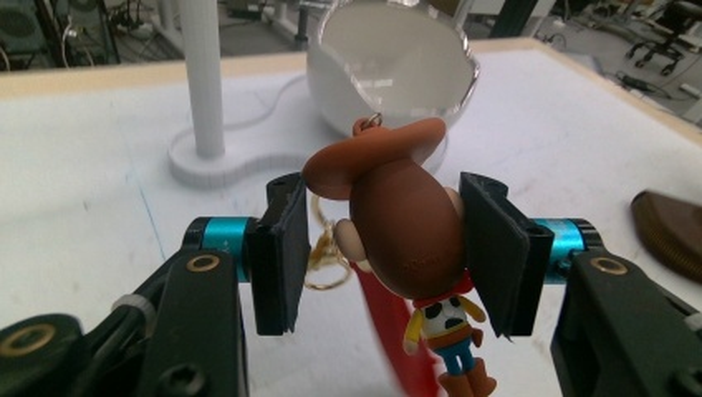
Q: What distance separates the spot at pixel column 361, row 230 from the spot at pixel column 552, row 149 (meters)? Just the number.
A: 0.386
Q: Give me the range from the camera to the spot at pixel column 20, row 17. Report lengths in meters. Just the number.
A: 1.033
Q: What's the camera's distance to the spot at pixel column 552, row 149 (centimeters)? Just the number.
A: 40.6
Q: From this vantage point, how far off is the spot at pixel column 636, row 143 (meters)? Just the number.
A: 0.463
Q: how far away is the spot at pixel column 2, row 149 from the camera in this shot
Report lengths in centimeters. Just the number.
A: 24.8
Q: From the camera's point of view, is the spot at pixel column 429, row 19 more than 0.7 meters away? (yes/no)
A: no
